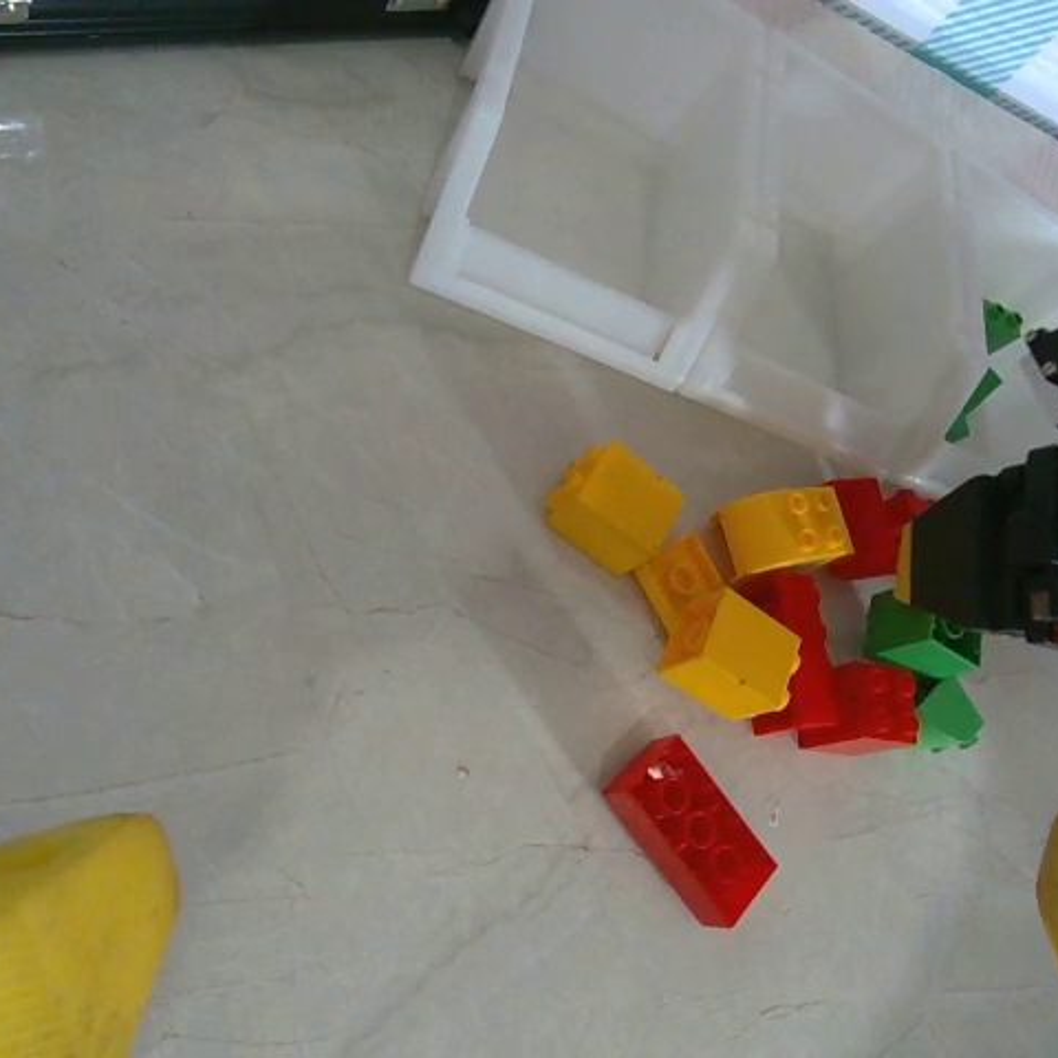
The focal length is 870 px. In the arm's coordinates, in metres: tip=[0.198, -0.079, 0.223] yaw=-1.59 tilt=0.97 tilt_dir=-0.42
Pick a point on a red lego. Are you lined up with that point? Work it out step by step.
Red lego: at (671, 805)
Where the gripper would land if lowered straight down: (263, 889)
Offset right in the image ~ 0.134 m
Offset up in the image ~ 0.028 m
Image right, in the arm's axes = (cos(yaw), sin(yaw)) = (cos(-1.59), sin(-1.59)) = (-0.019, -1.000)
Image up, in the arm's axes = (-sin(yaw), cos(yaw)) = (1.000, -0.019)
Move = offset right * image right + offset up * image up = 0.134 * (-0.019, -1.000) + 0.028 * (1.000, -0.019) = (0.025, -0.135) m
Target = tip + move = (0.198, -0.079) + (0.025, -0.135) = (0.223, -0.214) m
Length of the move = sqrt(0.025**2 + (-0.135)**2) = 0.137 m
Lined up (within 0.02 m)? 0.137 >= 0.02, so no
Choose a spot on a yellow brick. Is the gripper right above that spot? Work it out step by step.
Yellow brick: at (613, 505)
Where the gripper would land if lowered straight down: (263, 889)
Offset right in the image ~ 0.104 m
Offset up in the image ~ 0.135 m
Image right, in the arm's axes = (cos(yaw), sin(yaw)) = (cos(-1.59), sin(-1.59)) = (-0.019, -1.000)
Image up, in the arm's axes = (-sin(yaw), cos(yaw)) = (1.000, -0.019)
Move = offset right * image right + offset up * image up = 0.104 * (-0.019, -1.000) + 0.135 * (1.000, -0.019) = (0.133, -0.107) m
Target = tip + move = (0.198, -0.079) + (0.133, -0.107) = (0.331, -0.186) m
Length of the move = sqrt(0.133**2 + (-0.107)**2) = 0.171 m
Lined up (within 0.02 m)? 0.171 >= 0.02, so no
